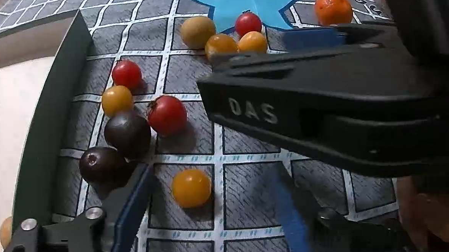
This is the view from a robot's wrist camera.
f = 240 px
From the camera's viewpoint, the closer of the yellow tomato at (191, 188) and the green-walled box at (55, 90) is the yellow tomato.
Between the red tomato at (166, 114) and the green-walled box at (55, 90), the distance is 8.1 centimeters.
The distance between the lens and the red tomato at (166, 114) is 12.4 centimeters.
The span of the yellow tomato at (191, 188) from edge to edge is 2.0 centimeters.
